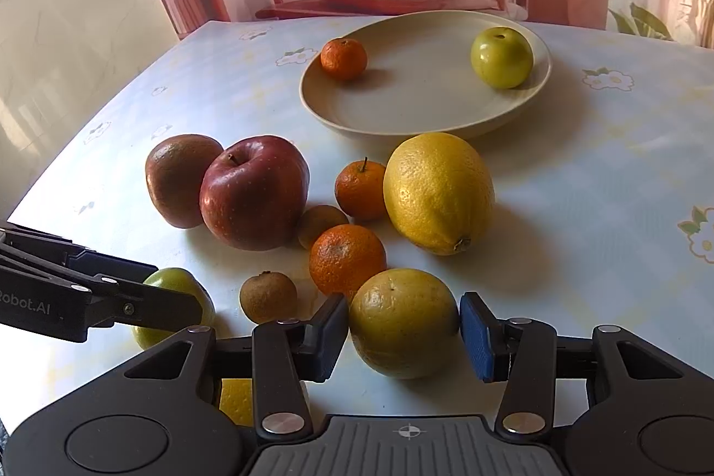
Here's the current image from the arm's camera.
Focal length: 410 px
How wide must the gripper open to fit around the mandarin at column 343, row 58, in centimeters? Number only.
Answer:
4.0
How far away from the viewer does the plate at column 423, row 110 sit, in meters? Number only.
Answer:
0.293
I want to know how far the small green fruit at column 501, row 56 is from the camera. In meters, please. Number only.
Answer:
0.270
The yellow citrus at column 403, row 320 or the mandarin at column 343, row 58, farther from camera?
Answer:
mandarin
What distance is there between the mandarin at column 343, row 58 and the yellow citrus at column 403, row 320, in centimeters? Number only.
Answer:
25.3
